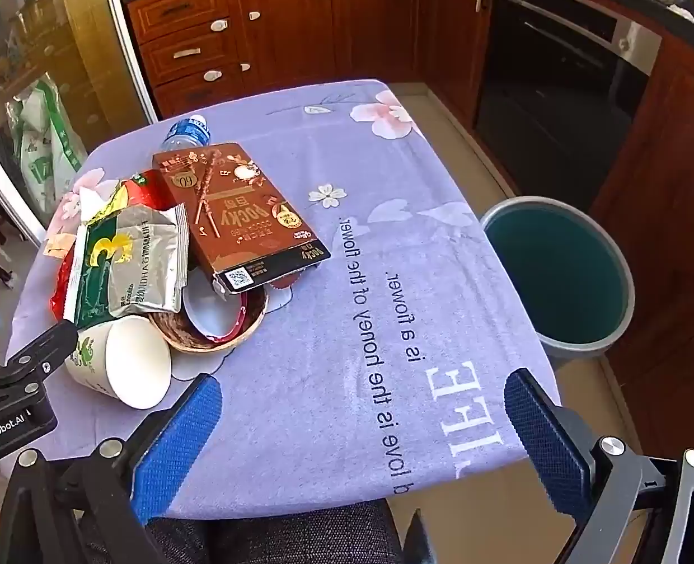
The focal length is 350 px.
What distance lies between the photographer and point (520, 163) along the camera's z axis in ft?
2.872

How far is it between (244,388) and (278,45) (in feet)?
4.654

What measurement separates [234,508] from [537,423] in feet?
0.684

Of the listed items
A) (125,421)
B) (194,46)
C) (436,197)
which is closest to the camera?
(125,421)

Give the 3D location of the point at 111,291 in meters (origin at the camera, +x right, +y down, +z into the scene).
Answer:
(-0.188, 0.008, 0.227)

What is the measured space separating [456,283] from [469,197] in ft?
2.794

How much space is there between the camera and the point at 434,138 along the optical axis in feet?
4.037

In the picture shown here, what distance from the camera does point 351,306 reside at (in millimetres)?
285

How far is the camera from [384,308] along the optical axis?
0.924ft

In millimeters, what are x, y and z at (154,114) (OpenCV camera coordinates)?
(-881, -749, 1243)

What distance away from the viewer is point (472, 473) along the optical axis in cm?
19.4

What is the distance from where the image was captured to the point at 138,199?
0.284 metres

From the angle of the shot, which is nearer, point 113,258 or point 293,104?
point 113,258

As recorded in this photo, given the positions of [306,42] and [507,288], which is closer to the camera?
[507,288]

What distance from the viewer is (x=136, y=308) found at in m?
0.224

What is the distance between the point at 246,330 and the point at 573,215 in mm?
443

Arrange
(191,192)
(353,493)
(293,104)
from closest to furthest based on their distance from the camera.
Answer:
(353,493) → (191,192) → (293,104)

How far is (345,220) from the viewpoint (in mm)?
343

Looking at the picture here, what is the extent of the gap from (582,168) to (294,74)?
1.212 metres

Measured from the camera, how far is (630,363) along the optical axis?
0.542 metres

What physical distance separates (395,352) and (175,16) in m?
1.488

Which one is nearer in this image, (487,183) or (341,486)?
(341,486)

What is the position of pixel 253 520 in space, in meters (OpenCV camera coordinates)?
(-0.078, 0.194, 0.223)
